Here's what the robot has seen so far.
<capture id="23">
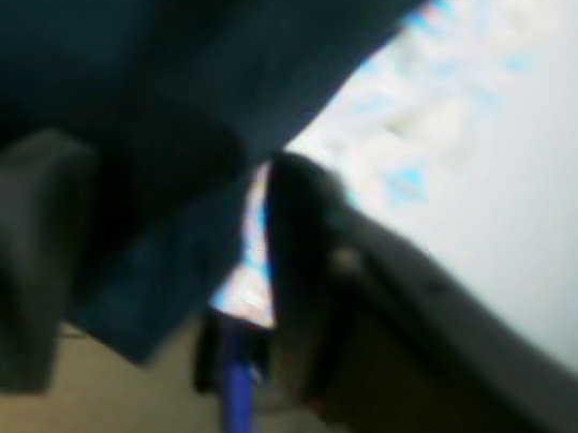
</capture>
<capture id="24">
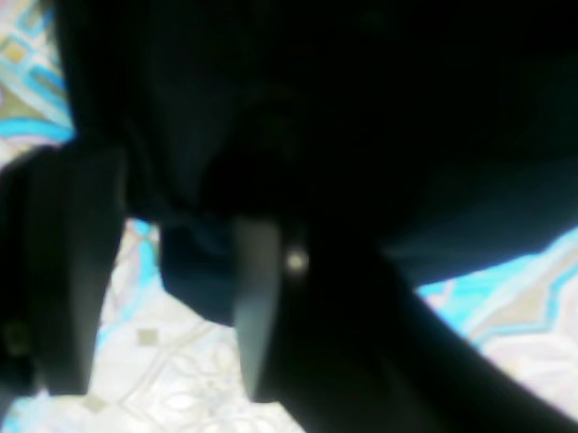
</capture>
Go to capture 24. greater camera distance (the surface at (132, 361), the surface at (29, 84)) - The surface at (132, 361).
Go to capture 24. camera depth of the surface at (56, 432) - 19.9cm.
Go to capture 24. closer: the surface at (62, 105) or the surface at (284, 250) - The surface at (284, 250).
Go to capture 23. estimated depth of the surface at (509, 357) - 7.1cm.
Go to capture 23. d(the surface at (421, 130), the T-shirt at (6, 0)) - 20.0cm.
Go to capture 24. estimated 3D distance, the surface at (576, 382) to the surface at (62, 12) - 21.5cm.
